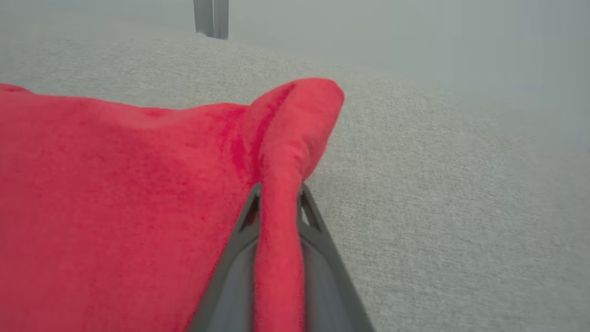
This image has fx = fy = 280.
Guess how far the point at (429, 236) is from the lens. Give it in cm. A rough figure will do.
~17cm
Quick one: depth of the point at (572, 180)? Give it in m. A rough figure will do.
~0.26m
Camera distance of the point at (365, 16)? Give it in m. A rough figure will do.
~0.57m
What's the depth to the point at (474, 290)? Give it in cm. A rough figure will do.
~16cm
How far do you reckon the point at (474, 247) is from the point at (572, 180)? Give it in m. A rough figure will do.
~0.16m
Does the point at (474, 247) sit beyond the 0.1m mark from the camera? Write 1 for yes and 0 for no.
1
